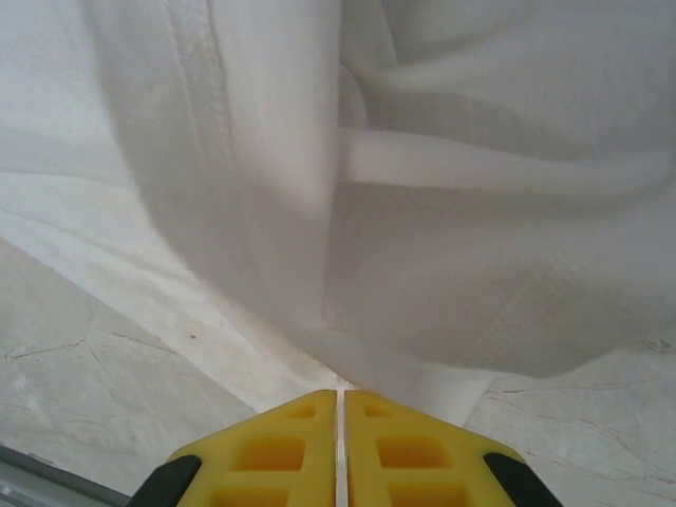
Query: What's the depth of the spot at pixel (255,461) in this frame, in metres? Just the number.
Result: 0.072
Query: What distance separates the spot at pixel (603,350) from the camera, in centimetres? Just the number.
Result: 10.5
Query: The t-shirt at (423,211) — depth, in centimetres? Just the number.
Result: 10.5
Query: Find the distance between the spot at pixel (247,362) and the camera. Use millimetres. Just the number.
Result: 145
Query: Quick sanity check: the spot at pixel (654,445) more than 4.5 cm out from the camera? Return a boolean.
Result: True
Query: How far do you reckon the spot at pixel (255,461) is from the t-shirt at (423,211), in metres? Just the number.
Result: 0.068
